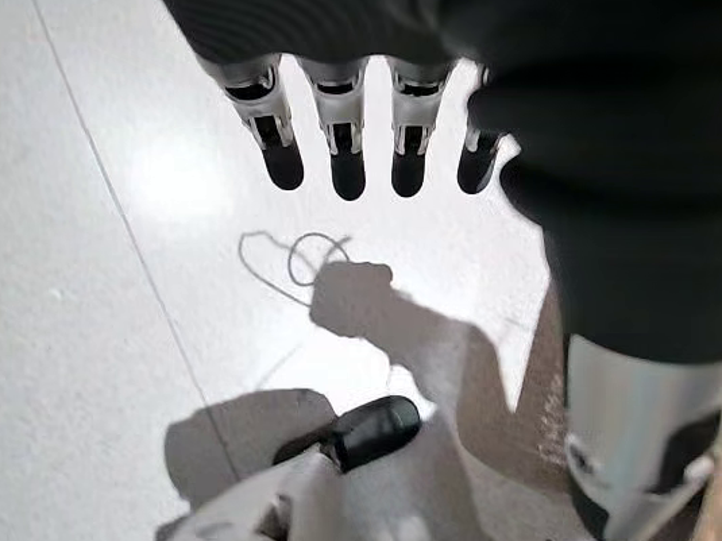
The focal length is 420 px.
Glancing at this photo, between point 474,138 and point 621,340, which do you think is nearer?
point 621,340

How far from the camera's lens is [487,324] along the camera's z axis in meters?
0.54

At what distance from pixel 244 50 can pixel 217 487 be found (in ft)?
1.72

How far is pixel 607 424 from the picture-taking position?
0.299ft

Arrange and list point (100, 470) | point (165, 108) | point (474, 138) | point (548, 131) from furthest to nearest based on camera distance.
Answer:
1. point (165, 108)
2. point (100, 470)
3. point (474, 138)
4. point (548, 131)

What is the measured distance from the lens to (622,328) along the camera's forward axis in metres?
0.07

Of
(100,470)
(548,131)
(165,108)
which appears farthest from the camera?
(165,108)

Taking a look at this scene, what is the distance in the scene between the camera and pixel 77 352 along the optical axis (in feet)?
1.66

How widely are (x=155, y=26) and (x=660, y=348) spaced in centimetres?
69.0

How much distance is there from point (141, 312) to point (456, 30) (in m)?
0.54

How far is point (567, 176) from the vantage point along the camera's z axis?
2.59 inches

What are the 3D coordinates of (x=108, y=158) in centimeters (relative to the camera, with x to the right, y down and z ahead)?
(-32.3, -14.2, 55.3)

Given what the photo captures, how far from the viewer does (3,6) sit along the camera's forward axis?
1.915 ft

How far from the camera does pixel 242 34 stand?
85mm

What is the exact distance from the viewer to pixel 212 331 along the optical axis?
1.709ft

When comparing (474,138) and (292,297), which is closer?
(474,138)

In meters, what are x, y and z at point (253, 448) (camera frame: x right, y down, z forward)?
(-0.132, 0.218, 0.499)

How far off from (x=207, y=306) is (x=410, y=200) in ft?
0.97

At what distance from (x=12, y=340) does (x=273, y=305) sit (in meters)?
0.32

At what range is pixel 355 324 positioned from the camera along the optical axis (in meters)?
0.53

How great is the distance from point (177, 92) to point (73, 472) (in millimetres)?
490

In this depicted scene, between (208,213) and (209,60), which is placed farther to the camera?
(208,213)

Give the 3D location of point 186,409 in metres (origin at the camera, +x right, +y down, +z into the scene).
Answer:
(-0.212, 0.170, 0.502)
